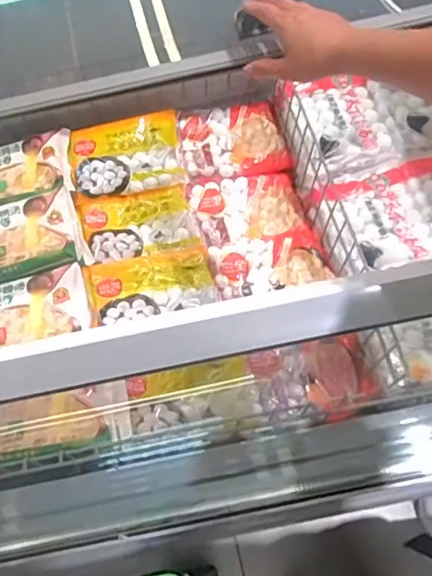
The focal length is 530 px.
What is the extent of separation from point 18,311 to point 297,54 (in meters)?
0.58

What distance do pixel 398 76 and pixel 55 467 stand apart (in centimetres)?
56.3

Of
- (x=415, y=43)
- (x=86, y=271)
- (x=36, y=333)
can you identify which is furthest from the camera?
(x=86, y=271)

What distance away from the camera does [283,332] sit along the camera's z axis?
0.50 m

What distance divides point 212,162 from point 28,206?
36.6cm

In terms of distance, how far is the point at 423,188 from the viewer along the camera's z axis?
3.268 feet

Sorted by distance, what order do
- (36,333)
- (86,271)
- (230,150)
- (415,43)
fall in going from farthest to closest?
(230,150), (86,271), (36,333), (415,43)

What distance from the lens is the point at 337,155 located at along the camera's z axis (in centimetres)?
99.6

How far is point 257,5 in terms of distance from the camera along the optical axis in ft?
1.87

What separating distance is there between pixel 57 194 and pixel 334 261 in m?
0.50

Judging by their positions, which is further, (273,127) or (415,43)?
(273,127)

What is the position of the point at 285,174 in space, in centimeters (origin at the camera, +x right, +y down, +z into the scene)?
(13.3, -22.5, 105.7)

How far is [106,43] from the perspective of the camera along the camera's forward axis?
3.068ft

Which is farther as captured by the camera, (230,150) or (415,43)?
(230,150)

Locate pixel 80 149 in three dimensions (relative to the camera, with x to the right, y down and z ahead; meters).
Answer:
(-0.268, -0.273, 1.007)

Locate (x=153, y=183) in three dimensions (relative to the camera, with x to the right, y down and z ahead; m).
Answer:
(-0.120, -0.201, 1.002)

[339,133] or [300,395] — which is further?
[339,133]

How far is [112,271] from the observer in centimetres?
92.2

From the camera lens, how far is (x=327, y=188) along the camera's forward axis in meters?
0.95

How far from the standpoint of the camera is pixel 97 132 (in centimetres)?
102.2

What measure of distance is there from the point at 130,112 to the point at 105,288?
15.52 inches

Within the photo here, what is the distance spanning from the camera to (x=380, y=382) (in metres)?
0.86

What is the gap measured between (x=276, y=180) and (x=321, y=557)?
0.74 metres
